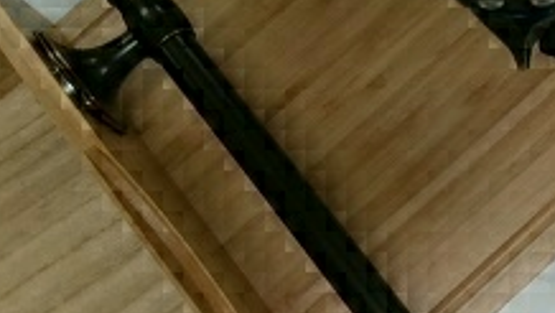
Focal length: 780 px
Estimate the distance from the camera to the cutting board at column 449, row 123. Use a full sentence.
The cutting board at column 449, row 123 appears at a camera distance of 0.424m.
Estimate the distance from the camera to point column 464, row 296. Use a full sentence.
Point column 464, row 296 appears at a camera distance of 0.404m.
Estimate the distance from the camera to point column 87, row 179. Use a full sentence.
Point column 87, row 179 appears at a camera distance of 0.460m.
